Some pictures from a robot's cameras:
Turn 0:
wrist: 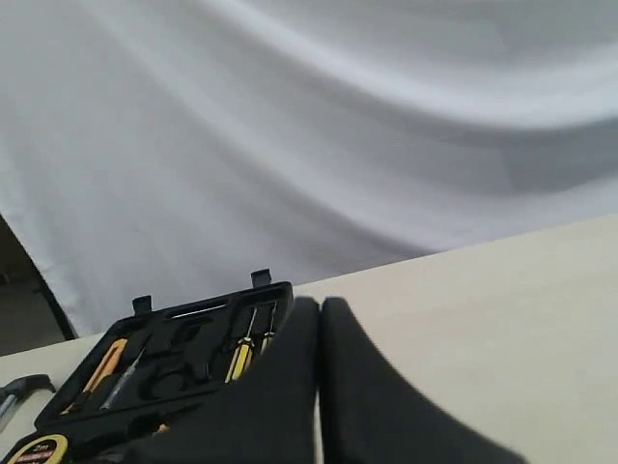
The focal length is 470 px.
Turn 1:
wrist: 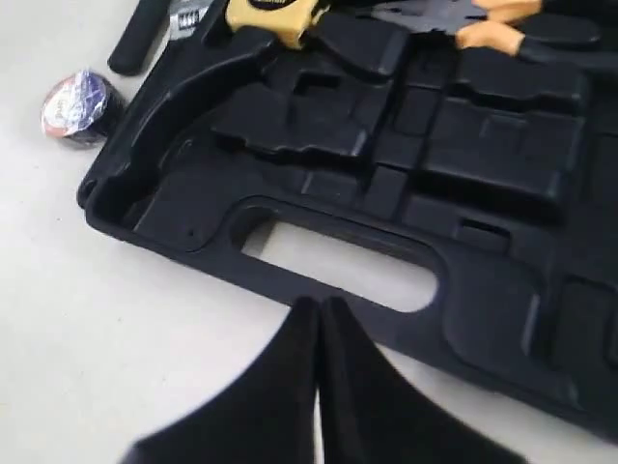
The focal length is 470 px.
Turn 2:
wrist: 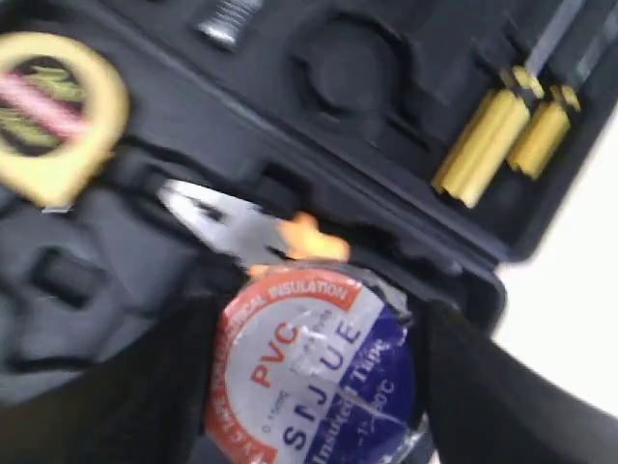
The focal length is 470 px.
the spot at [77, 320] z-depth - 8 in
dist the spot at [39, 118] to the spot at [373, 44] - 6 in
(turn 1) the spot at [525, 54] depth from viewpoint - 9 in
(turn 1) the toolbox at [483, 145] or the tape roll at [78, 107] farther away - the tape roll
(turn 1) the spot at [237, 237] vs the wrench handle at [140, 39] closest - the spot at [237, 237]
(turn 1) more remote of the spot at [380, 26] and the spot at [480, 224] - the spot at [380, 26]
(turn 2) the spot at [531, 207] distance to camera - 10 in
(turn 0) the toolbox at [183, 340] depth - 24 in
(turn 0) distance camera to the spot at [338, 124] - 41 in
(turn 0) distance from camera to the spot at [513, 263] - 24 in
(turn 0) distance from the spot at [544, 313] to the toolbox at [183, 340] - 17 in
